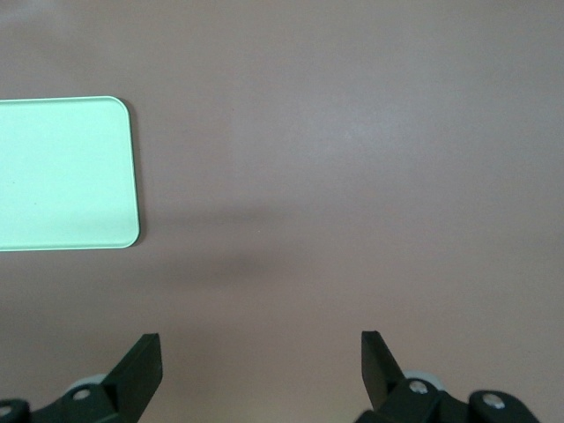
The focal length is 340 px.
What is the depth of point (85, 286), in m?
0.638
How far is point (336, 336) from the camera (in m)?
0.635
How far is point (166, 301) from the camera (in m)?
0.637
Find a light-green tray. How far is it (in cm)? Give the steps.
Location: (69, 198)
Edge pixels: (66, 98), (69, 248)
Span in the image = √((69 − 66)² + (248 − 98)²) = 150 px
Actual span ≈ 26.9 cm
Distance = focal length × actual span / span in the image = 340 × 26.9 / 150 = 61.0 cm
